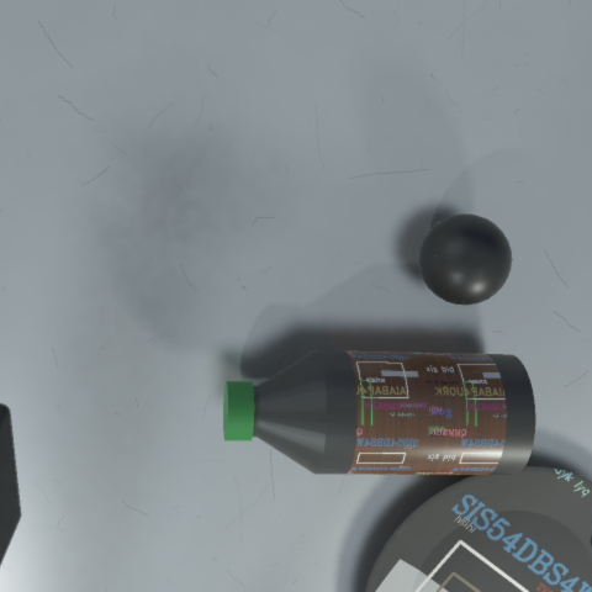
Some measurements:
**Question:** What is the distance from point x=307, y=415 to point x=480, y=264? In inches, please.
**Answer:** About 4 in.

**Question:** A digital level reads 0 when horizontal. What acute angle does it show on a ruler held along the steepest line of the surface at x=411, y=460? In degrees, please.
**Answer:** About 30°.

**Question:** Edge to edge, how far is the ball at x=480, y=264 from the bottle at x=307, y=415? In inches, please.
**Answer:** About 1 in.

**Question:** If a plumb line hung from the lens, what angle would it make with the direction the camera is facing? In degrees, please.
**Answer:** About 15°.

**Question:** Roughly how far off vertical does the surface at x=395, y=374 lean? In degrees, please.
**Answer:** About 34°.

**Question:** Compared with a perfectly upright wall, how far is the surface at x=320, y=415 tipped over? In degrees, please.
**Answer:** About 55°.

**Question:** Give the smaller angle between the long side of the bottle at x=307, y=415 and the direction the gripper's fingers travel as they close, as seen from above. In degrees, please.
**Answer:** About 0°.

